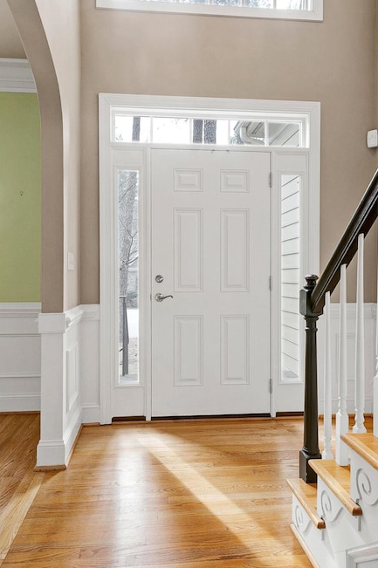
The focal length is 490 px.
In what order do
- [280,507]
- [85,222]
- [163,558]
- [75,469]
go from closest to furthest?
[163,558]
[280,507]
[75,469]
[85,222]

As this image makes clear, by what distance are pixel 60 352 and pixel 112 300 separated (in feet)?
2.49

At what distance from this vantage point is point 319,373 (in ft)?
12.1

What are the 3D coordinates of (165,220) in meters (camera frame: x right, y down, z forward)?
(-0.16, -0.45, 3.49)

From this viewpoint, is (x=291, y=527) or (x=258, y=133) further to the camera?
(x=258, y=133)

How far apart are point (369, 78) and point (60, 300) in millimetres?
2723

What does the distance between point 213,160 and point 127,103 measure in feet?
2.32

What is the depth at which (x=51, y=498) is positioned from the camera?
2366mm

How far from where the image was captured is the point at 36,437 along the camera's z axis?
3.30 metres

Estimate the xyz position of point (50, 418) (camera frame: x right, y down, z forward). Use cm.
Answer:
(-76, 74, 275)

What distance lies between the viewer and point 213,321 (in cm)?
353

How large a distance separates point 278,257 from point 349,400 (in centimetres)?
120

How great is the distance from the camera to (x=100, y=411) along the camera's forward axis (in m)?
3.46

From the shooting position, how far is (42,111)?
273cm

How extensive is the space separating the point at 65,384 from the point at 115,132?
70.8 inches

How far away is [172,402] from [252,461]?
95 centimetres

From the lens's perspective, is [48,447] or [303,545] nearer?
[303,545]

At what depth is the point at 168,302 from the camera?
11.5 feet

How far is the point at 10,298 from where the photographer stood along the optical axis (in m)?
3.91

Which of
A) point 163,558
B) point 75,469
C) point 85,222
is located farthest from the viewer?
point 85,222

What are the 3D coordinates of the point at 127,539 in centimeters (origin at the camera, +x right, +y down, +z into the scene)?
(-25, 102, 197)

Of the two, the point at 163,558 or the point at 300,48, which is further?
the point at 300,48

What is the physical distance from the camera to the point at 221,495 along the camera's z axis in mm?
2321
